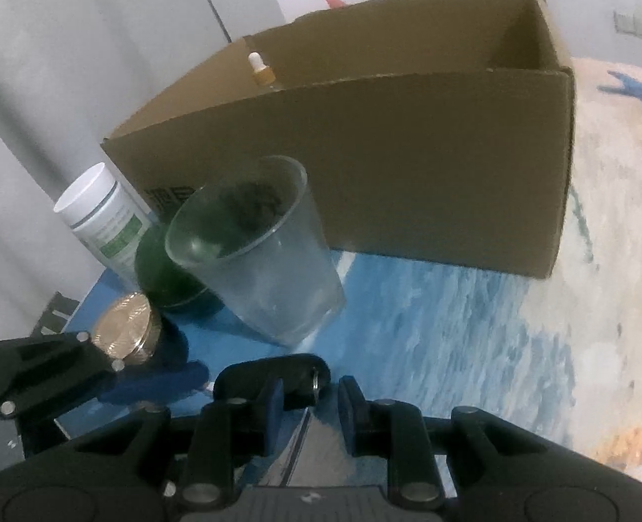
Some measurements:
(1) What depth does the camera see the surface at (140,431) at? Use a full sentence.
Solution: The surface at (140,431) lies at roughly 0.072 m from the camera.
(2) Range to the surface at (418,100)? Use a full sentence.
Solution: The z-distance from the camera to the surface at (418,100) is 0.129 m.
(3) Pick the nearer of the surface at (247,430) and the surface at (20,168). Use a full sentence.
Solution: Between the surface at (247,430) and the surface at (20,168), the one closer to the camera is the surface at (247,430).
